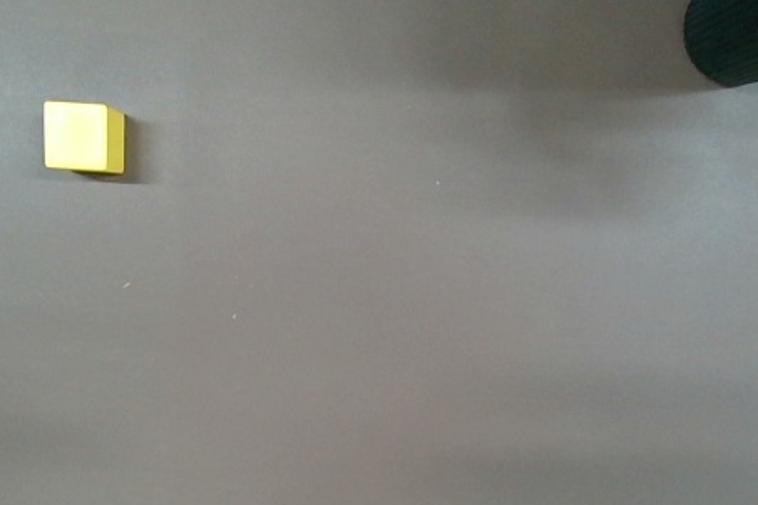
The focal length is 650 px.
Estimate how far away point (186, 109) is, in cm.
54.2
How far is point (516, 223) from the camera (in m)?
0.55
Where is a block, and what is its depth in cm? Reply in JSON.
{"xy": [84, 137], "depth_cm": 50.2}
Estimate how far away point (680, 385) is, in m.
0.57
